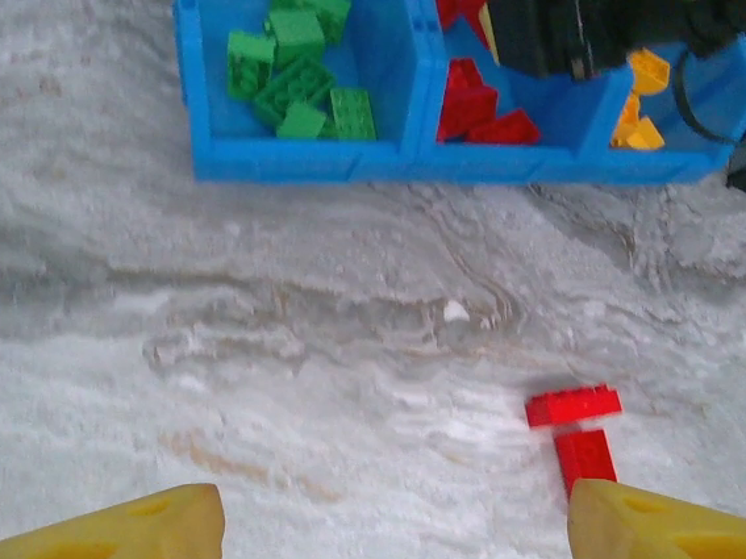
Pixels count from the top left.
### For a robot that picked up the red T-shaped legos at (x=575, y=409), which way would it carry it to reach the tray at (x=354, y=161), left or right in the frame?
(A) right (B) left
(B)

### Avoiding the tray at (x=354, y=161): gripper up or down in frame?
(A) down (B) up
(A)

### Advancing 200 mm: do the gripper fingertips pass the red T-shaped legos at (x=575, y=409)?
(A) No (B) Yes
(A)

